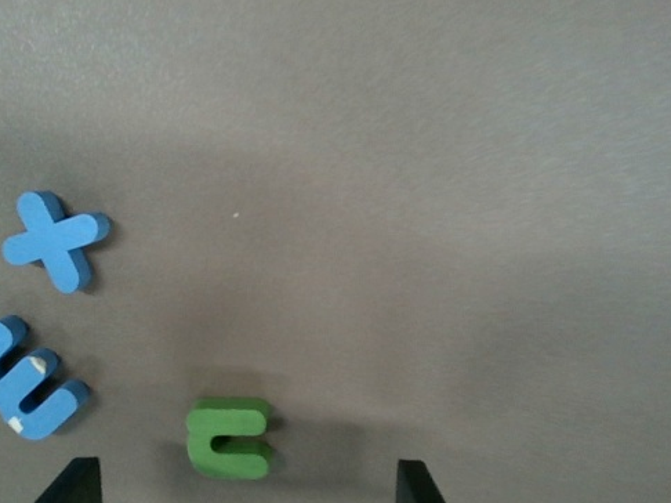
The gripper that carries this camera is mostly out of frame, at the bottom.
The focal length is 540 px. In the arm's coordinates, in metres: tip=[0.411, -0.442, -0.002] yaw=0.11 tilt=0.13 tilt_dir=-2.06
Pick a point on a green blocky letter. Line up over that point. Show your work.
Green blocky letter: at (217, 419)
Spot straight below the gripper: (251, 481)
Offset right in the image ≈ -0.008 m
Offset up in the image ≈ 0.025 m
Image right, in the arm's axes = (cos(yaw), sin(yaw)) = (cos(0.11), sin(0.11)) = (0.994, 0.110)
Image up, in the arm's axes = (-sin(yaw), cos(yaw)) = (-0.110, 0.994)
Move = offset right · image right + offset up · image up = -0.008 · (0.994, 0.110) + 0.025 · (-0.110, 0.994) = (-0.011, 0.024) m
Target = tip + move = (0.411, -0.442) + (-0.011, 0.024) = (0.400, -0.418) m
Distance to move = √((-0.011)² + 0.024²) = 0.026 m
Lined up already (within 0.02 m)? 0.026 ≥ 0.02, so no
